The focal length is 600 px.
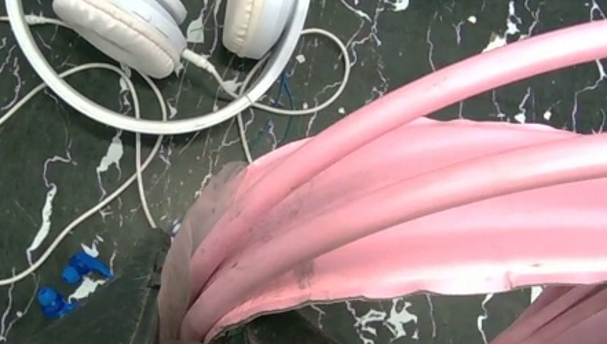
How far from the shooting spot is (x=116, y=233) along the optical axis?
0.402 metres

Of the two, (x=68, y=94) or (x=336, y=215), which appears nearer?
(x=336, y=215)

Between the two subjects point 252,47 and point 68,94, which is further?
point 252,47

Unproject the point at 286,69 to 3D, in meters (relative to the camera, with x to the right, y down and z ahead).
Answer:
(-0.014, -0.075, 0.444)

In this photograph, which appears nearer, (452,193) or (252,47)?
(452,193)

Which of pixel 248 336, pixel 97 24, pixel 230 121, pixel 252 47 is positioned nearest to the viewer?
pixel 248 336

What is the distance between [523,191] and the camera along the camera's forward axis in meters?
0.096

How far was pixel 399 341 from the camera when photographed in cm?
43.1

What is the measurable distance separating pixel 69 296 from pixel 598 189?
0.357 meters

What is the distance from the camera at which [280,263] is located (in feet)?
0.300

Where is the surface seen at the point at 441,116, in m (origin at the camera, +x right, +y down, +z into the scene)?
(0.100, -0.041, 0.467)

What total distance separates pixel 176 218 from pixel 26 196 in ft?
0.351

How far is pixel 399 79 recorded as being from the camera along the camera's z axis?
46.0 cm

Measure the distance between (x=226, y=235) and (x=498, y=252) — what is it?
0.042m

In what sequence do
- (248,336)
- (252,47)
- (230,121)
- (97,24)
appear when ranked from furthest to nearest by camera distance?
(230,121)
(252,47)
(97,24)
(248,336)

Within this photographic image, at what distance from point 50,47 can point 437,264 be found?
394 millimetres

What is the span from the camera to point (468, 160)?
9.2 cm

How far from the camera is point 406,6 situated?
0.471m

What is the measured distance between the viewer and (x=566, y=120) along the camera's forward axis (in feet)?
1.579

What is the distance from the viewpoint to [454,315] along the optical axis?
44.1cm

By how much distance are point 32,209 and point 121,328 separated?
0.348 m

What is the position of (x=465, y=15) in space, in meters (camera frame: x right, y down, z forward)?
(0.121, -0.119, 0.479)

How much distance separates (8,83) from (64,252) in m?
0.129
